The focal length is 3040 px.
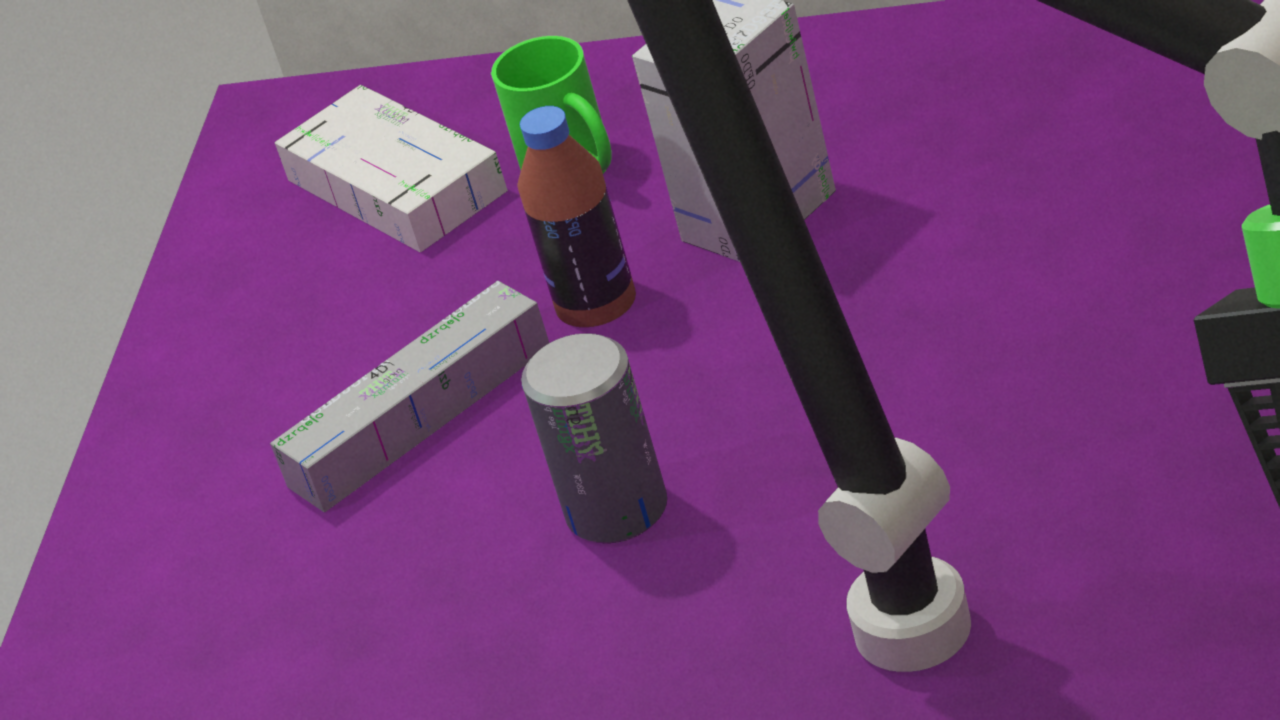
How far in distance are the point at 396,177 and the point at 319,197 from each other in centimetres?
9.3

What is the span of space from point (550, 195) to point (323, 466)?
0.232 meters

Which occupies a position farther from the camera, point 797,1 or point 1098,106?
point 797,1

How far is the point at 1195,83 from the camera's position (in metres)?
2.126

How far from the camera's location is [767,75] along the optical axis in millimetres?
2025

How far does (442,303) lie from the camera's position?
2.122 meters

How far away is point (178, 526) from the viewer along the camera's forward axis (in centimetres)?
199.8

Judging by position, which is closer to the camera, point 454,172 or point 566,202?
point 566,202

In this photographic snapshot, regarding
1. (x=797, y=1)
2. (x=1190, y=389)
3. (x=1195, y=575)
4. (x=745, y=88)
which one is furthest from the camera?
(x=797, y=1)

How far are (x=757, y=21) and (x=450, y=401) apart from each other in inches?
12.74

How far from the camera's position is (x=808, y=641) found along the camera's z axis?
1788 mm

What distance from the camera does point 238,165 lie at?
2.314 meters

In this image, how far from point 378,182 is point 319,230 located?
0.219ft

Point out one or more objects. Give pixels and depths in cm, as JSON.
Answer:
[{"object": "box", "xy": [410, 396], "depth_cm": 198.7}]

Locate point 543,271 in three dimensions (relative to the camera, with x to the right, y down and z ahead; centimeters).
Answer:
(-6.5, -6.0, 205.8)

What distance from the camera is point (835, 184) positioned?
2.128 meters

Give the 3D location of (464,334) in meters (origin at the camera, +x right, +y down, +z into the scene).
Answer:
(-0.117, -0.017, 2.022)

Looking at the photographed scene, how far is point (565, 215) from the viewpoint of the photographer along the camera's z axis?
2005mm
